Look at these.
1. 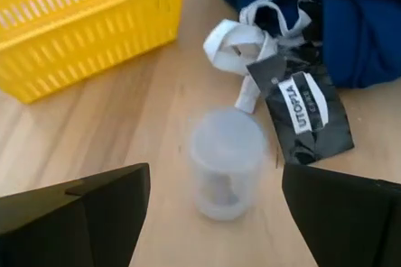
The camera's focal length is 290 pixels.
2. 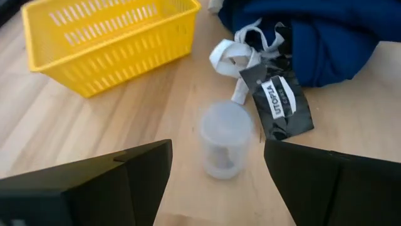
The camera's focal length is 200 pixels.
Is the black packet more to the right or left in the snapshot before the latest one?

right

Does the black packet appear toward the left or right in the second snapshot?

right

